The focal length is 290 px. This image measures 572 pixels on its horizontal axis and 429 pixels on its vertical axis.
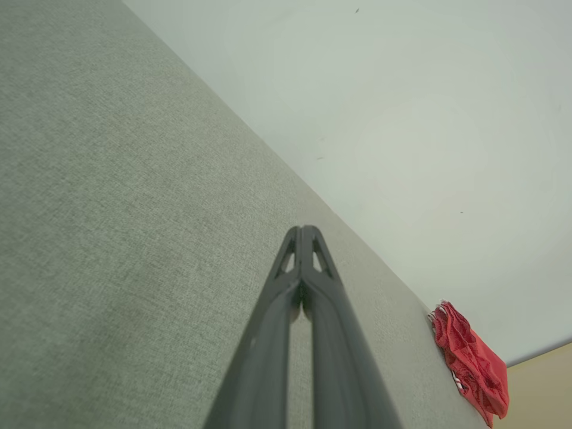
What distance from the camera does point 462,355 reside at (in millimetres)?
457

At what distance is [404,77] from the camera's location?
52.9 centimetres

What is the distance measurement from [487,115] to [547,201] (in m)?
0.285

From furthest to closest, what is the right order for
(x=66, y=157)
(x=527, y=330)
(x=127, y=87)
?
(x=527, y=330)
(x=127, y=87)
(x=66, y=157)

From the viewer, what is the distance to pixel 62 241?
0.137 meters

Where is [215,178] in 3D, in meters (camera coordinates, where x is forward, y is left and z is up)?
(0.258, 0.062, 0.032)

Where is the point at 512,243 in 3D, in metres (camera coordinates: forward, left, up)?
(0.712, -0.576, -0.075)

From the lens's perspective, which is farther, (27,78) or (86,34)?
(86,34)

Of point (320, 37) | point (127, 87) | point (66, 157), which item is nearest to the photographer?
point (66, 157)

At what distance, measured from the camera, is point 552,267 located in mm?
734

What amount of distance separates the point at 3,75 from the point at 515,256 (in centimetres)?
97.2

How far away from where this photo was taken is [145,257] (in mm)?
164

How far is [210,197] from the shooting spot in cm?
23.5

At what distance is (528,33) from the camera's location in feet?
1.518

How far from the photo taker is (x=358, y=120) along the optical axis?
581mm

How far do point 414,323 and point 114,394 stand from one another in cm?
45.9

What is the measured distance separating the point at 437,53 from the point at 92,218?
1.917 feet

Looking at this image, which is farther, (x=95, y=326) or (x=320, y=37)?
(x=320, y=37)

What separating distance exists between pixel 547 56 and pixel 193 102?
2.034 ft

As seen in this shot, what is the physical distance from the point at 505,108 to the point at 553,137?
0.137 metres

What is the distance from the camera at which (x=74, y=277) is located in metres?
0.133

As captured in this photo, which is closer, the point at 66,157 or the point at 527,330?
the point at 66,157

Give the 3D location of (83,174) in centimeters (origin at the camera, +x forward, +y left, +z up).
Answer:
(16.4, 11.5, 2.2)
